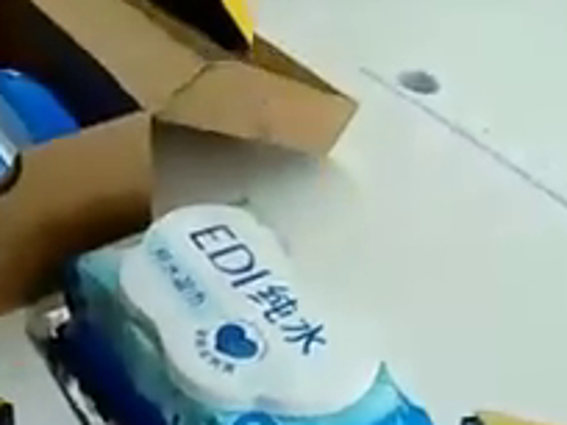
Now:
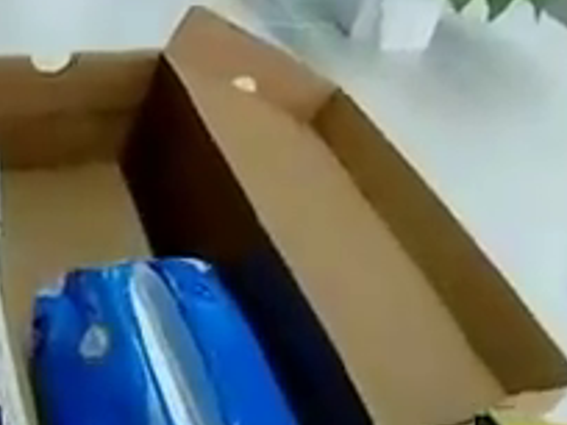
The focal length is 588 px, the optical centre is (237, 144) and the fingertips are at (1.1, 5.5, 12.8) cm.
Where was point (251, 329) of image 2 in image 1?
[56, 96]
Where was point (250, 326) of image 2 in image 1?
[55, 97]
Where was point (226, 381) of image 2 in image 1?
[35, 121]
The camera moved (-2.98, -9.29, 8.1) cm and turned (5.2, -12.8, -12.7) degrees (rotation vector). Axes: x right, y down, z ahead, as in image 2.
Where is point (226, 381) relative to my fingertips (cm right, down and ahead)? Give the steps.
Same point in image 1: (35, 121)
Lens distortion: too large to triangulate
Estimated depth ≈ 22.3 cm
Right of the camera ≈ -0.4 cm
Down from the camera ≈ 9.5 cm
Offset = (right, down, depth) - fingertips = (-0.4, 9.5, 22.3) - (1.1, 5.5, 12.8) = (-1.5, 4.0, 9.5) cm
Between the fingers? no
